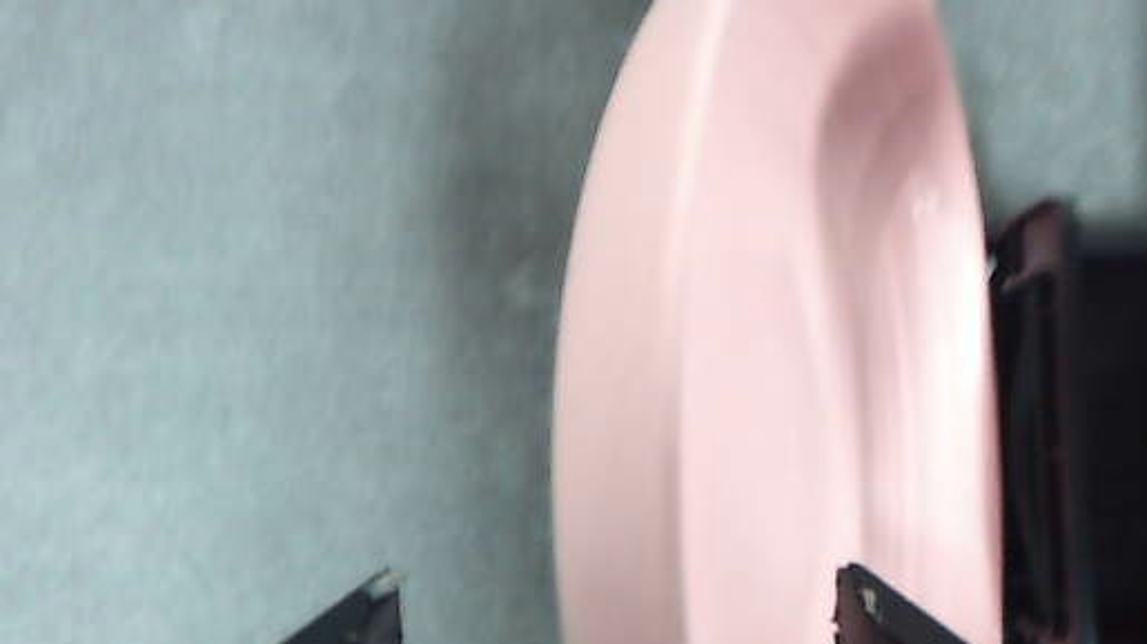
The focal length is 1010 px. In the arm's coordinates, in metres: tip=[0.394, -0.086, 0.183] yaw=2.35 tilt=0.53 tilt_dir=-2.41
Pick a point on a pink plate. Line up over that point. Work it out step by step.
Pink plate: at (776, 417)
Going straight down, the gripper lands at: (628, 595)
Gap right in the image ≈ 0.037 m
Gap up in the image ≈ 0.034 m
Image right, in the arm's axes = (cos(yaw), sin(yaw)) = (cos(2.35), sin(2.35)) = (-0.703, 0.711)
Image up, in the arm's axes = (-sin(yaw), cos(yaw)) = (-0.711, -0.703)
Move = gap right * image right + gap up * image up = 0.037 * (-0.703, 0.711) + 0.034 * (-0.711, -0.703) = (-0.050, 0.002) m
Target = tip + move = (0.394, -0.086) + (-0.050, 0.002) = (0.344, -0.084) m
Distance to move = sqrt((-0.050)^2 + 0.002^2) = 0.050 m
Lined up before the move (within 0.02 m)? 0.050 >= 0.02, so no
